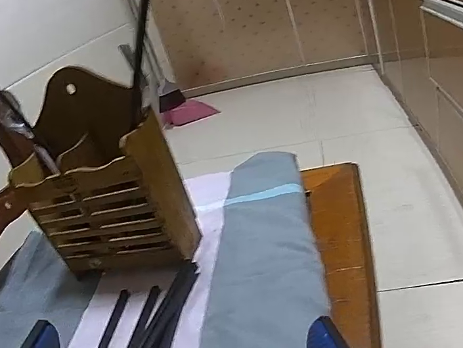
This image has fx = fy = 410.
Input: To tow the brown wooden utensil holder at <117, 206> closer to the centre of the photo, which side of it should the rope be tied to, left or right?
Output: Right.
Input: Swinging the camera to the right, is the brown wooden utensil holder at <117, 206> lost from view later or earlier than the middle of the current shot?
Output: Earlier.
